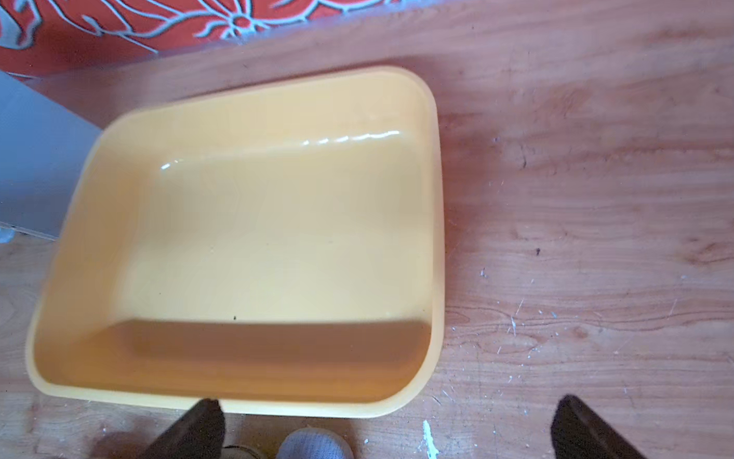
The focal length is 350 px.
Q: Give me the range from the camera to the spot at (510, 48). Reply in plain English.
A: From the lens, the spot at (510, 48) is about 34.3 centimeters away.
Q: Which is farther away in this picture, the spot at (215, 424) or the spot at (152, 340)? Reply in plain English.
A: Of the spot at (215, 424) and the spot at (152, 340), the one sitting further away is the spot at (152, 340).
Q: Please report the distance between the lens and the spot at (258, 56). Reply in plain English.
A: The range from the camera to the spot at (258, 56) is 45.7 centimeters.
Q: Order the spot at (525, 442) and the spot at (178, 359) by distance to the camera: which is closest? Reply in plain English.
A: Of the spot at (525, 442) and the spot at (178, 359), the shallower in depth is the spot at (525, 442).
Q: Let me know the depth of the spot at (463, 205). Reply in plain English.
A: As far as I can tell, the spot at (463, 205) is 31.1 centimeters from the camera.
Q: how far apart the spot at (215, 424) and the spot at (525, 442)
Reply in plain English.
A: The spot at (525, 442) lies at a distance from the spot at (215, 424) of about 23.2 centimeters.
